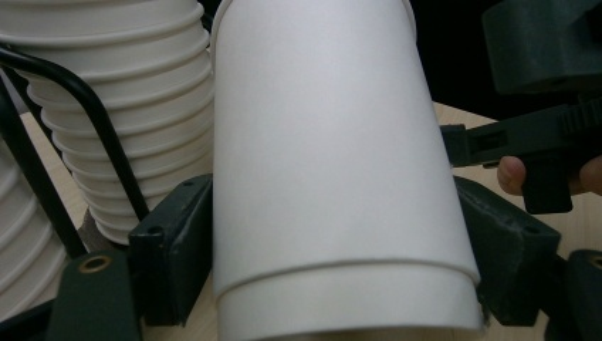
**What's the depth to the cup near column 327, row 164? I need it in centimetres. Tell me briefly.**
Along the camera's viewing axis, the cup near column 327, row 164 is 6.4cm out.

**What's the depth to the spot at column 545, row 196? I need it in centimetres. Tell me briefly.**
Along the camera's viewing axis, the spot at column 545, row 196 is 14.1cm out.

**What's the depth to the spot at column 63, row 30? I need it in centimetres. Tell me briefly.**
Along the camera's viewing axis, the spot at column 63, row 30 is 10.9cm out.

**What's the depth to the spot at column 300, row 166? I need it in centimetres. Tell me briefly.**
Along the camera's viewing axis, the spot at column 300, row 166 is 6.5cm out.

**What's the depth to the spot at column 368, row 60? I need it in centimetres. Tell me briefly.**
Along the camera's viewing axis, the spot at column 368, row 60 is 7.4cm out.

